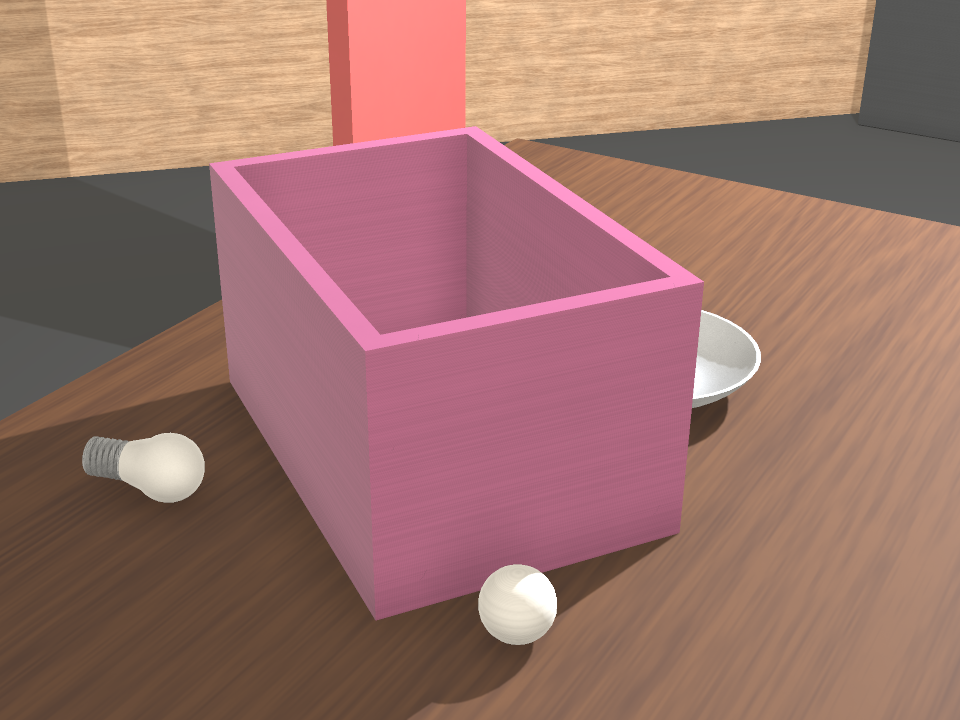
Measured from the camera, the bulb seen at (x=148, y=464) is 80.1 centimeters away.
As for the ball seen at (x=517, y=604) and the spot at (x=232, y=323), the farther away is the spot at (x=232, y=323).
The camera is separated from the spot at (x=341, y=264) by 94.6 centimeters.
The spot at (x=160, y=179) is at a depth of 336.9 centimeters.
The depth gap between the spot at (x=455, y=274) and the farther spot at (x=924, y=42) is 262.4 centimeters.
